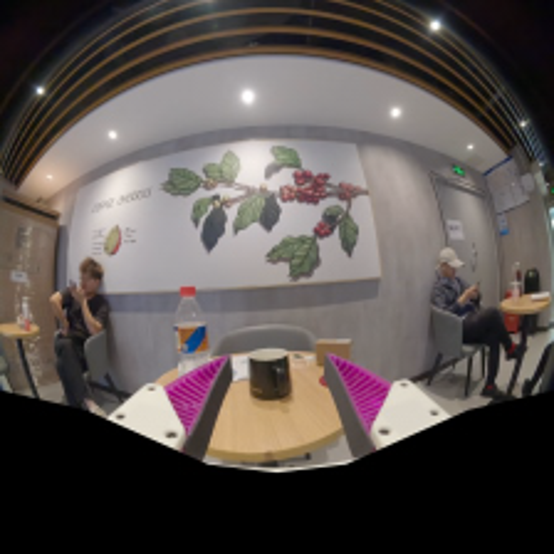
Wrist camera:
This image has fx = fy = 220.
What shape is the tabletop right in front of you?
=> The tabletop in front of me is round.
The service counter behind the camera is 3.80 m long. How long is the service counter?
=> The service counter is 3.80 m long.
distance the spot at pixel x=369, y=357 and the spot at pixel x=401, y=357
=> 0.35 m
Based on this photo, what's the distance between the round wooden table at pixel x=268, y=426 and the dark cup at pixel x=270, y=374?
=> 0.12 m
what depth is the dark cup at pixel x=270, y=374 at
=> 0.40 m
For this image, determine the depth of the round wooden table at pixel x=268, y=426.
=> 0.30 m
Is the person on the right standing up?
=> No, they're sitting.
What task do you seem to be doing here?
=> I seem to be reaching toward the things on a café table, perhaps to pick up the mug.
